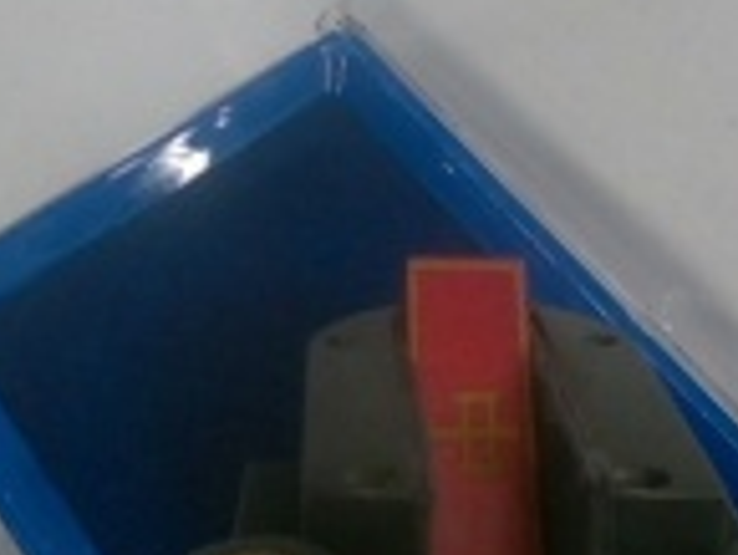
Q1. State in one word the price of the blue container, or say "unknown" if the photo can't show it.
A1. Unknown

Q2. What's the camera depth reading for the open box at pixel <129, 328> (inches)?
A2. 5.9 inches

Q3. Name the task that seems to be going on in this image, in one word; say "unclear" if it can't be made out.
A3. Unclear

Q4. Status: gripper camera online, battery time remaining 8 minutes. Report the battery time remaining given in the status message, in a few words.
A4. 8 minutes

Q5. Compute the norm of the vector from the open box at pixel <129, 328> to point <730, 246>. In inches, please.
A5. 3.6 inches

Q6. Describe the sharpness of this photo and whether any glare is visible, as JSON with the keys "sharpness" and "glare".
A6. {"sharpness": "blurry", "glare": true}

Q7. From where the camera sits, does point <338, 532> lie nearer than point <307, 236>?
A7. yes

Q8. camera to point <730, 246> distance pls
In inches, please.
A8. 6.8 inches

